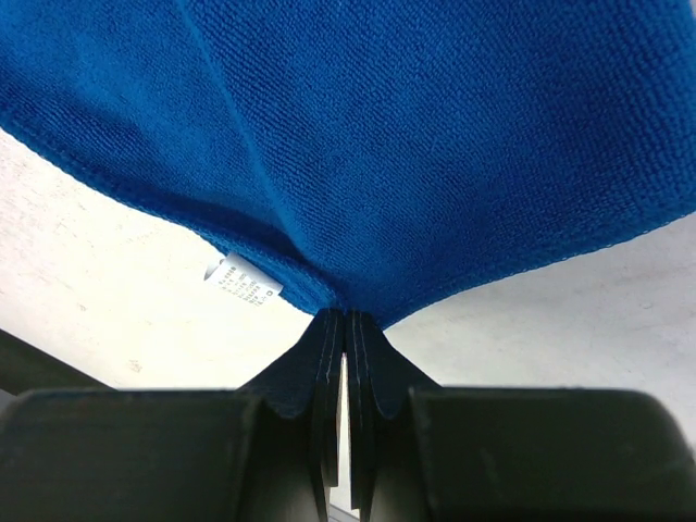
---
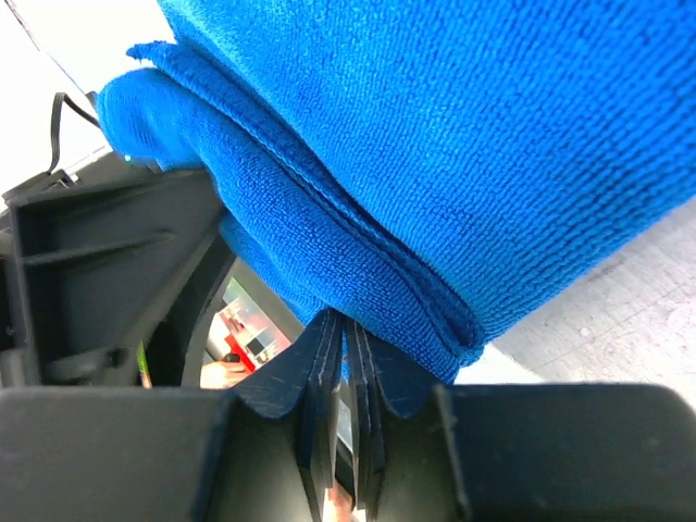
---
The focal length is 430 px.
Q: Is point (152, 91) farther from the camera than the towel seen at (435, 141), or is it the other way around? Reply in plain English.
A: The more distant is point (152, 91).
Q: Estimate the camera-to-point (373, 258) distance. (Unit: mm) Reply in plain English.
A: Point (373, 258) sits about 113 mm away.
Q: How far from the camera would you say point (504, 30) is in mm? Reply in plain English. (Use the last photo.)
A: 64 mm from the camera.
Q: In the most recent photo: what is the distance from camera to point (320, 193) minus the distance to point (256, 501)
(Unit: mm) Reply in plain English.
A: by 76 mm
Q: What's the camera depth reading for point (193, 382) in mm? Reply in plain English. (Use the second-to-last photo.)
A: Maybe 266 mm.
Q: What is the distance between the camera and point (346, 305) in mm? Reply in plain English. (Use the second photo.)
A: Looks like 116 mm.
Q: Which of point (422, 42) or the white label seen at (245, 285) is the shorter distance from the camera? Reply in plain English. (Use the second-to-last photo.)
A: I'd say point (422, 42).
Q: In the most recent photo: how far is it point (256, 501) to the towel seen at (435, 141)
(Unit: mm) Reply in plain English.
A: It's about 70 mm.
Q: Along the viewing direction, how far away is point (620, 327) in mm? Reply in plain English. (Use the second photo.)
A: Point (620, 327) sits about 85 mm away.
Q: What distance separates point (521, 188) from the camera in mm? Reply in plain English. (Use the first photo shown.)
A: It's roughly 113 mm from the lens.
